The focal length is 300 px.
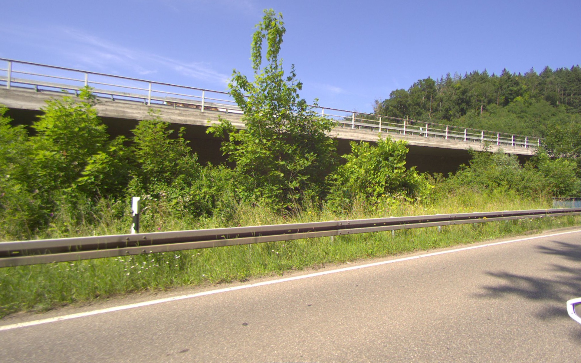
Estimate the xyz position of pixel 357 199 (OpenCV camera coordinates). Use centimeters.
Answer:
(235, 54, 1080)

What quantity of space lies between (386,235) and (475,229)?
3.90 meters

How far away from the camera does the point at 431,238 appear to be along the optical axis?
7557mm

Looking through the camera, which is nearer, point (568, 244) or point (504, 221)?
point (568, 244)

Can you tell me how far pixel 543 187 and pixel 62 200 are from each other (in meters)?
21.4

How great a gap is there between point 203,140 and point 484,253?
15632 millimetres

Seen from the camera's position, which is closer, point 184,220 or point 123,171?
point 184,220

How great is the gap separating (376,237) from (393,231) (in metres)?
1.13

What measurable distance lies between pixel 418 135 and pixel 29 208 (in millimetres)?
21826

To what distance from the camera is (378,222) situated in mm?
7065

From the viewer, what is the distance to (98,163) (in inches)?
286

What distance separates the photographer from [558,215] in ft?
41.0

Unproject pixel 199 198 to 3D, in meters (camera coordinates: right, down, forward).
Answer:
(-2.69, 0.42, 8.62)

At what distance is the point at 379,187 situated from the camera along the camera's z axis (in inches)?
483

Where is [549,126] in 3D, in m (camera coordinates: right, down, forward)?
(20.15, -4.34, 23.42)

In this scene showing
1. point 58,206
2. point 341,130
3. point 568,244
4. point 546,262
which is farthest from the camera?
point 341,130

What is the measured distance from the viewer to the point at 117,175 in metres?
9.02

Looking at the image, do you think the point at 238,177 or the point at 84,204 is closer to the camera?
the point at 84,204

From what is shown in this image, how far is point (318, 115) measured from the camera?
9.68 meters

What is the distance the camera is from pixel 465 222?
9108 mm

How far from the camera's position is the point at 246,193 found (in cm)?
1039

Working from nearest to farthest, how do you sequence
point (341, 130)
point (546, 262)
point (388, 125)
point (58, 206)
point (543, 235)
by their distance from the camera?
1. point (546, 262)
2. point (58, 206)
3. point (543, 235)
4. point (341, 130)
5. point (388, 125)

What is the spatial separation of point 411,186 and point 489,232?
5.32 meters
